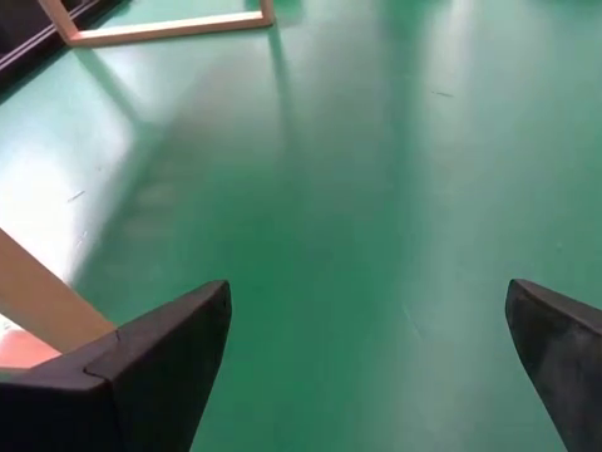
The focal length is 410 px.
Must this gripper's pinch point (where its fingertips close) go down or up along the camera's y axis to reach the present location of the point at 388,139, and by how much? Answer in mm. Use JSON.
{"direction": "up", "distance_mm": 80}

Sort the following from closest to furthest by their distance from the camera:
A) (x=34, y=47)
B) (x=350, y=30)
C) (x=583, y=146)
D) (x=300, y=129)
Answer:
(x=583, y=146)
(x=300, y=129)
(x=350, y=30)
(x=34, y=47)

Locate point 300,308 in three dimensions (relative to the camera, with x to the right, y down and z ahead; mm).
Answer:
(0, 41, 205)

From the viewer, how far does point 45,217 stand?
29.8 cm

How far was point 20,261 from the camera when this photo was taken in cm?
16.3

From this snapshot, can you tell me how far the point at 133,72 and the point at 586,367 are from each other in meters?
0.466

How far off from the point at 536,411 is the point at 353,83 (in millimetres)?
273

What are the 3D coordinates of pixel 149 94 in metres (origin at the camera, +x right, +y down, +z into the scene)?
(-0.141, -0.123, 0.394)

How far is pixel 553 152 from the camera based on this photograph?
0.787ft

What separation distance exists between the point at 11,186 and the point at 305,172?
0.771ft

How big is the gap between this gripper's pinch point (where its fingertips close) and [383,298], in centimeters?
9.5

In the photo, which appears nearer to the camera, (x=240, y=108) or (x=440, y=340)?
(x=440, y=340)

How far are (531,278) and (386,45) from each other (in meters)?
0.266

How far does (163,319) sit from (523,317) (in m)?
0.080

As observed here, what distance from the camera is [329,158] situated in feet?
0.916

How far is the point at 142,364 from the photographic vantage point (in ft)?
0.219

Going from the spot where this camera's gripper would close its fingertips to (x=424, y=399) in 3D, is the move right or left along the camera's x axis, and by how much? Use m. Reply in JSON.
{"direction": "right", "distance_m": 0.032}

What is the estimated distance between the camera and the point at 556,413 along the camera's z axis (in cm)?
8.1

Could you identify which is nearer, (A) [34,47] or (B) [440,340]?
(B) [440,340]

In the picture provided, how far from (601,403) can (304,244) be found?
0.174m

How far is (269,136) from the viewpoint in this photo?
0.311 m

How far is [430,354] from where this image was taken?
0.575 feet

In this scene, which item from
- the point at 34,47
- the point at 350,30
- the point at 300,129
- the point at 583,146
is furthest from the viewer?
the point at 34,47

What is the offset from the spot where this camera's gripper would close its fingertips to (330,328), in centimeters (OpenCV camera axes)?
(-0.5, 2.9, 8.7)

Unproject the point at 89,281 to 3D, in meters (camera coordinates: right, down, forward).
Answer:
(-0.123, 0.033, 0.247)

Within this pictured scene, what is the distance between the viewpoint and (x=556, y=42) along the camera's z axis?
0.321 metres

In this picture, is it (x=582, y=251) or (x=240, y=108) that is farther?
(x=240, y=108)
